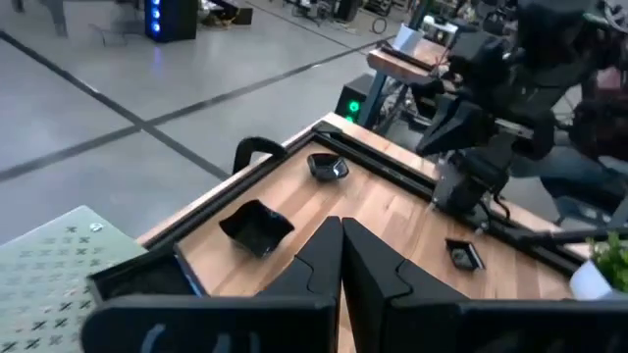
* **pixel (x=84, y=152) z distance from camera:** 1.80 m.
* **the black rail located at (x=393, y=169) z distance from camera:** 0.76 m.
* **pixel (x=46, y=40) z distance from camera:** 2.66 m.
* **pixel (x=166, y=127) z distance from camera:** 2.19 m.
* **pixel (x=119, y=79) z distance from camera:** 2.51 m.
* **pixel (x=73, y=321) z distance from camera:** 0.21 m.
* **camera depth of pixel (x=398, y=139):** 2.62 m.
